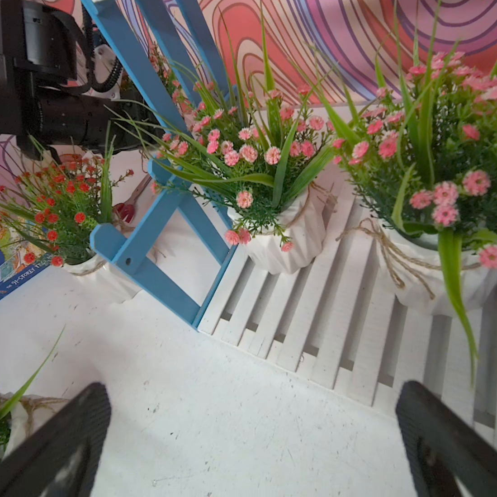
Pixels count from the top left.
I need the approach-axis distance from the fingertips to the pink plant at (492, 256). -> 57mm
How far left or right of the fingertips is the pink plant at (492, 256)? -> 107mm to the right
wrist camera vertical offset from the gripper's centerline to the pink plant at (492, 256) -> 14mm up
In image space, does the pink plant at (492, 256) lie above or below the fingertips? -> above
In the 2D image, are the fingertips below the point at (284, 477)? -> no
